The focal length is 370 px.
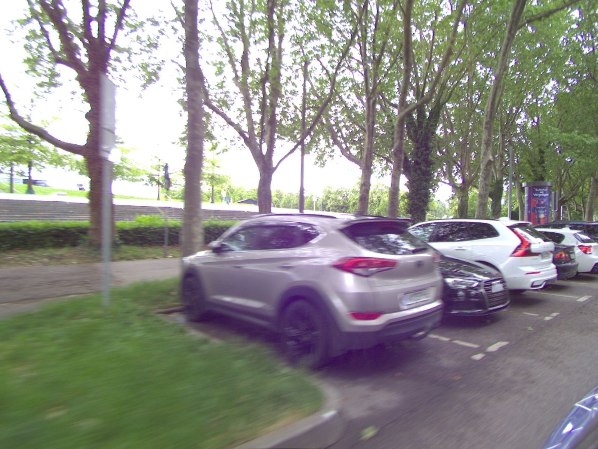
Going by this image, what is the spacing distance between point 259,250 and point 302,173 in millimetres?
14622

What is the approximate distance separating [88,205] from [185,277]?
28.0 feet

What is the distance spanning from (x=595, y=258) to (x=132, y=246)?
14428 mm

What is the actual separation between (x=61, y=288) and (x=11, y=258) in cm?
424

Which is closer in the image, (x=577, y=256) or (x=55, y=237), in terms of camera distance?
(x=577, y=256)

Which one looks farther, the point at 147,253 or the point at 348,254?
the point at 147,253

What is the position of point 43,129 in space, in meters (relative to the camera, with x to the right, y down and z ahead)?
(-8.96, -3.22, 12.75)

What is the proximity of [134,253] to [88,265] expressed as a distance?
1.93 meters

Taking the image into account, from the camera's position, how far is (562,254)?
8.77m

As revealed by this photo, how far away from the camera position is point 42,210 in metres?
20.8

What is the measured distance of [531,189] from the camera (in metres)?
24.2

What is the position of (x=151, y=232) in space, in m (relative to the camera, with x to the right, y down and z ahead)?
(-5.94, 0.30, 14.74)

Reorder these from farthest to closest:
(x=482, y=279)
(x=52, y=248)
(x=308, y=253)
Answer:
(x=52, y=248) → (x=482, y=279) → (x=308, y=253)

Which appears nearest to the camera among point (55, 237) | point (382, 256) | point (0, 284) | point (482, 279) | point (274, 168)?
point (382, 256)

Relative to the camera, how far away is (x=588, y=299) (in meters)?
7.56

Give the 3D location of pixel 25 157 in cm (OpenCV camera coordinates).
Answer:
(-2048, -483, 2723)

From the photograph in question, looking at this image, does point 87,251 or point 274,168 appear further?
point 274,168

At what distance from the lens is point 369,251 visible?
3656mm

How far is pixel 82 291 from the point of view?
766cm

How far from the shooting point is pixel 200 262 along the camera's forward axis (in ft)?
19.0

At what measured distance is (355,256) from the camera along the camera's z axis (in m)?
3.62

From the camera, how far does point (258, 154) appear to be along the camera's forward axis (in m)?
17.3

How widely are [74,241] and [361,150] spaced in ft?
57.7
